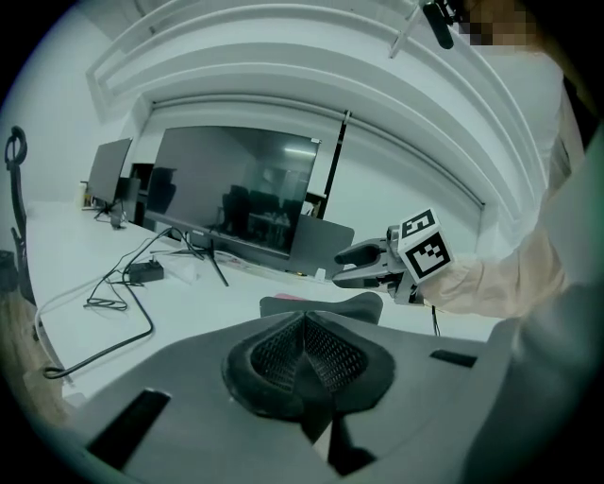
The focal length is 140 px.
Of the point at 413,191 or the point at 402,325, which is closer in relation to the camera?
the point at 402,325

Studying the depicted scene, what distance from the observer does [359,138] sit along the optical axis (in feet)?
2.64

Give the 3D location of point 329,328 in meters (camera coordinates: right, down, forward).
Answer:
(0.016, 0.054, 0.081)

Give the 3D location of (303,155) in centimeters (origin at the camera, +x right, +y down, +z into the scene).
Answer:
(0.0, -24.5, 37.0)

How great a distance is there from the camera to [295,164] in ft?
1.23

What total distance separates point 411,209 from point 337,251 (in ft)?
2.52

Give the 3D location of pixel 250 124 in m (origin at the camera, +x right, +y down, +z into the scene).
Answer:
(-0.351, -0.778, 0.758)

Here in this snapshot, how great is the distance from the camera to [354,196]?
0.85 metres

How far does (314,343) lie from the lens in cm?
8.9

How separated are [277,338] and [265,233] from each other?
1.155ft

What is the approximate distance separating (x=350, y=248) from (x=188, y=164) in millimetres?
557

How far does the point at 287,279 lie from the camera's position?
0.53 m

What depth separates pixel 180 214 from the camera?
390mm

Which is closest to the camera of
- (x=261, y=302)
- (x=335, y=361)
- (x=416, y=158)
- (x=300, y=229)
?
(x=335, y=361)

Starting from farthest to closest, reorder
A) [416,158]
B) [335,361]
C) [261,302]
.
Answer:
[416,158] > [261,302] > [335,361]

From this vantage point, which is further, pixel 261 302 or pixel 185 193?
pixel 185 193

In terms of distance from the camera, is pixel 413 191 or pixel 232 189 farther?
pixel 413 191

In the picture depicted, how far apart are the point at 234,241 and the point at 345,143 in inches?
35.33

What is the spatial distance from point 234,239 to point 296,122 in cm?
87.3

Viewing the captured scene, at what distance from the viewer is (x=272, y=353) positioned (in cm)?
6.9

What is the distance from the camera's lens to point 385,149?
822mm

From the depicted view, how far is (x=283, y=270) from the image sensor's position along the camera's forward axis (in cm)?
58.6

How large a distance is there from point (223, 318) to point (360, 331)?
0.911ft
